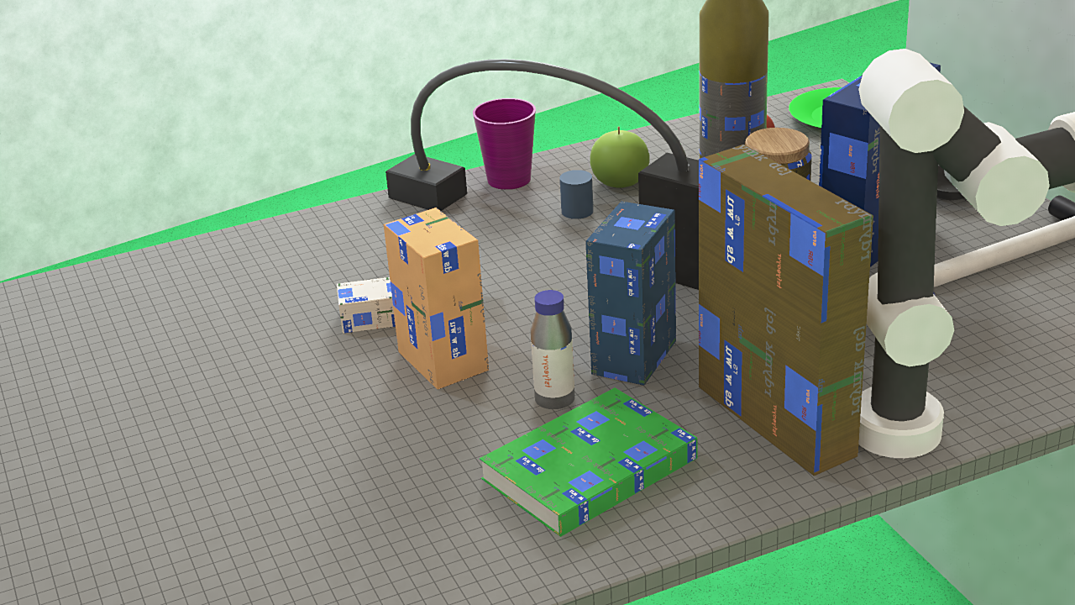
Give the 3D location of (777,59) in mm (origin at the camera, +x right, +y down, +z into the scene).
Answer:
(736, -747, 4737)

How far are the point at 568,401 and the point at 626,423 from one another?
96 mm

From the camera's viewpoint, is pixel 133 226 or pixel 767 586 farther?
pixel 133 226

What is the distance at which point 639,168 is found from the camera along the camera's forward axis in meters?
2.038

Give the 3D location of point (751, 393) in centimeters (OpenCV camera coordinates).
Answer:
(21.7, 9.2, 156.5)

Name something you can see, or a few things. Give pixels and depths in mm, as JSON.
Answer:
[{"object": "cup", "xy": [506, 140], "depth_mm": 2040}, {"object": "book", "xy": [588, 460], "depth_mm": 1511}]

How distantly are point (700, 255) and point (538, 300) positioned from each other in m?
0.171

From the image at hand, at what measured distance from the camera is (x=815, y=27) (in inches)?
194.84

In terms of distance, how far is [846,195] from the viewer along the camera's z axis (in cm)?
180.2

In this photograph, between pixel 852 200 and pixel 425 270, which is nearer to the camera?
pixel 425 270

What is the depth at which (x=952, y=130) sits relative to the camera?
4.443 ft

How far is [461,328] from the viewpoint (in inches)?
65.34

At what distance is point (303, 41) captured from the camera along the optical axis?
3.975 m

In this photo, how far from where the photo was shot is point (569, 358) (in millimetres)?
1614

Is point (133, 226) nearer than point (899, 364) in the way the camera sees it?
No

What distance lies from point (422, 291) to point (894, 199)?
0.505 metres

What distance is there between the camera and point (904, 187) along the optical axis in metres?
1.392

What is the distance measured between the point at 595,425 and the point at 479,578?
0.228 m
